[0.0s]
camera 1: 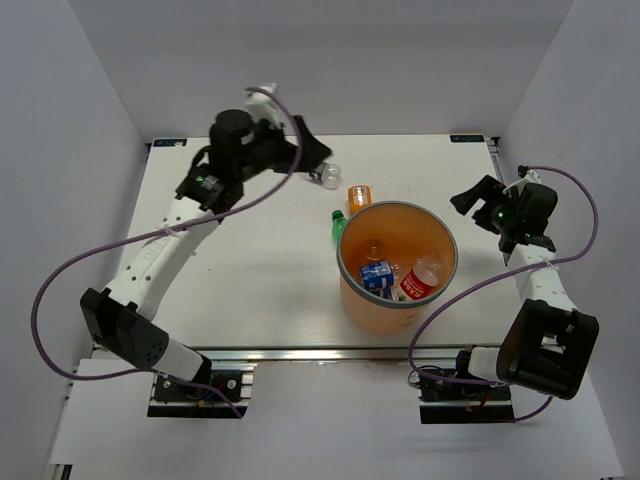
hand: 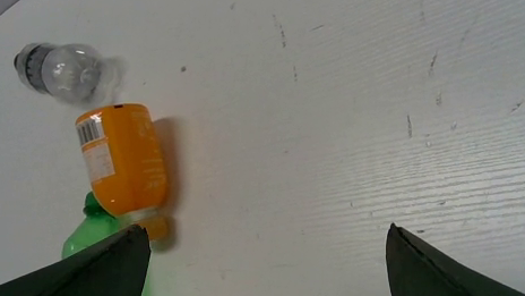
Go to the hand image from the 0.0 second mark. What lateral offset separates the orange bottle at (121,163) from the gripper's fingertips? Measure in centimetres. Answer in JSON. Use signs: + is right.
{"right_cm": -13.0}
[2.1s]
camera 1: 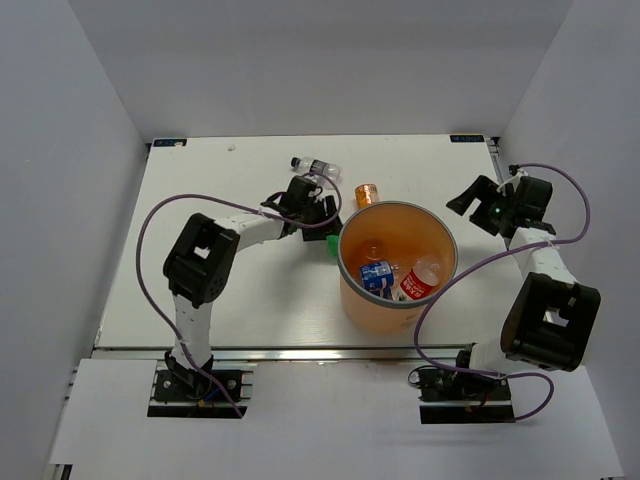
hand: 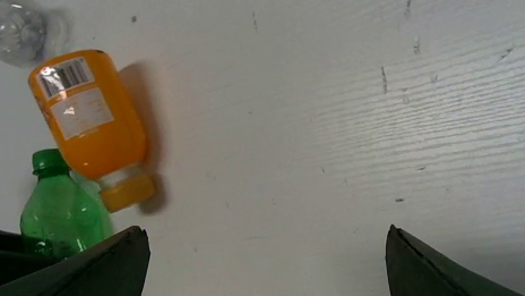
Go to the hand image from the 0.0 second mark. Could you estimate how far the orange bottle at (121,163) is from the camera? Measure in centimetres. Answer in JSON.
{"value_cm": 36.4}
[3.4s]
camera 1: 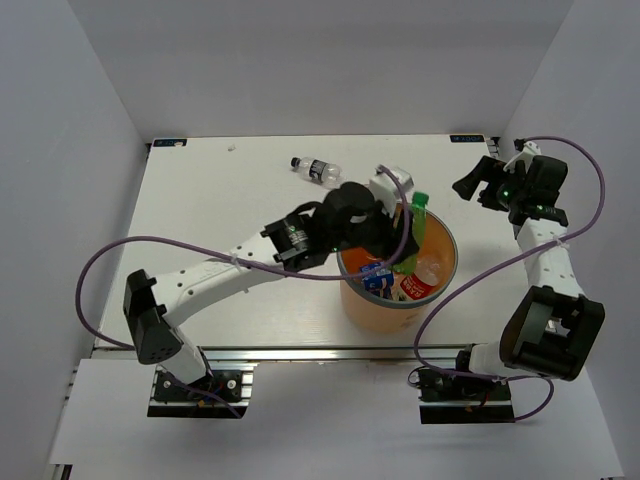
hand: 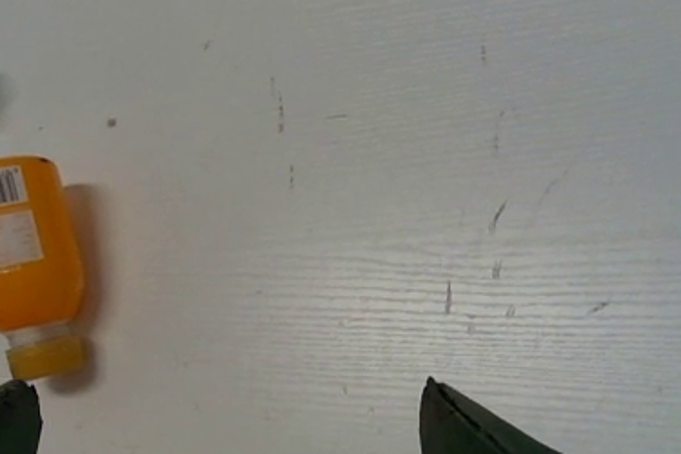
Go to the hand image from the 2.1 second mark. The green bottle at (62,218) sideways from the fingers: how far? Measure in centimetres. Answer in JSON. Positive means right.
{"right_cm": -17.0}
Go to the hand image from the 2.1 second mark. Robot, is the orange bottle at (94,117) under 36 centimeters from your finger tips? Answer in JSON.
{"value": true}
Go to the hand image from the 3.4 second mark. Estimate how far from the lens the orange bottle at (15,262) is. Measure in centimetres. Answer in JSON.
{"value_cm": 37.3}
